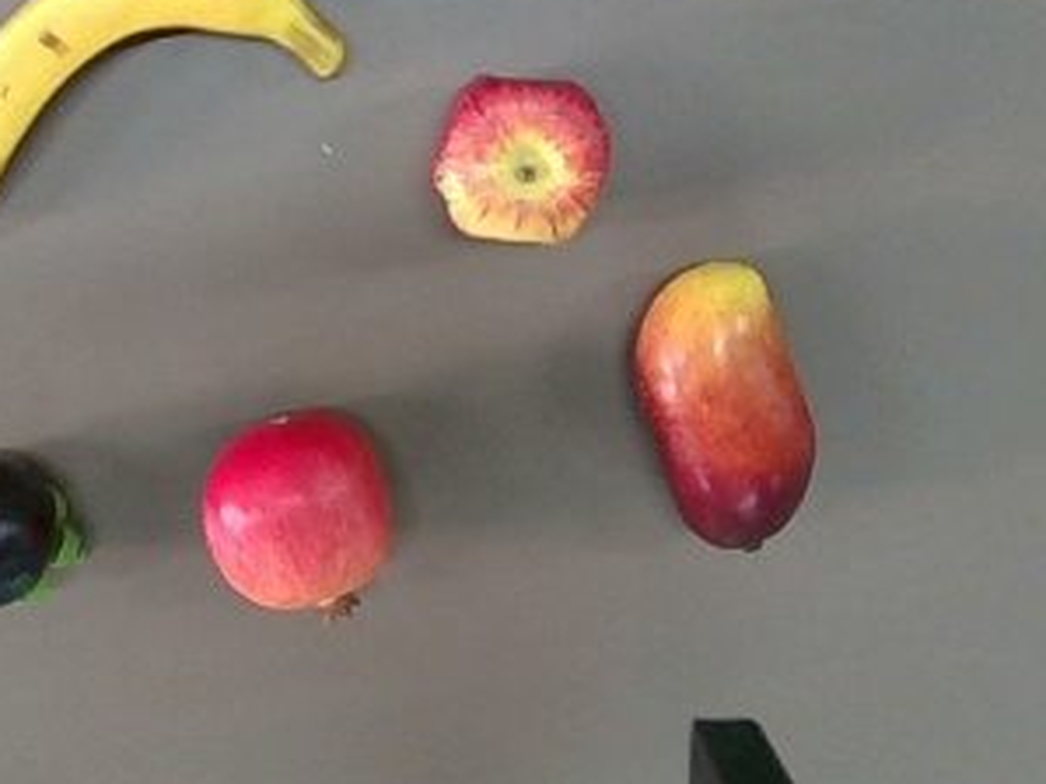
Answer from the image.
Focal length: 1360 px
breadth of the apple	2.5 inches
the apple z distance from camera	19.8 inches
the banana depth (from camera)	20.1 inches
